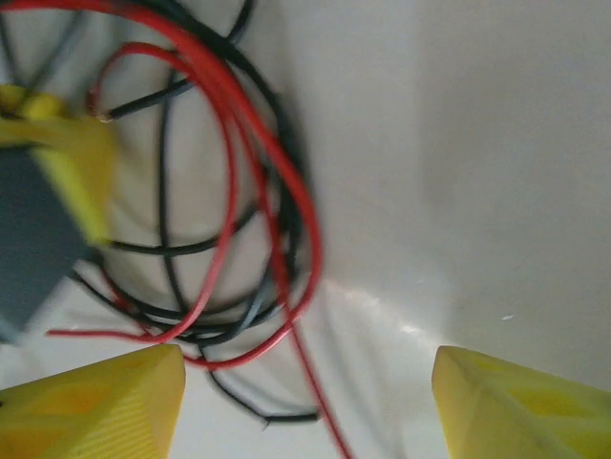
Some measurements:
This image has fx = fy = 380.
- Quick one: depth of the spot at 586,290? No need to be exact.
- Roughly 83 mm.
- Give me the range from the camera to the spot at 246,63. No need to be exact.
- Roughly 100 mm.
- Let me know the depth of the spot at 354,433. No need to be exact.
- Roughly 124 mm.
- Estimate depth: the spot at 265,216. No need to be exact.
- Roughly 112 mm.
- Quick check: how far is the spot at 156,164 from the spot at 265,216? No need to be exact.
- Roughly 47 mm.
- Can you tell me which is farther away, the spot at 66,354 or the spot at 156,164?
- The spot at 66,354.
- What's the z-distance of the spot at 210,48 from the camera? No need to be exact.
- Roughly 99 mm.
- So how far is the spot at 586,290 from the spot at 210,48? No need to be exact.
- Roughly 109 mm.
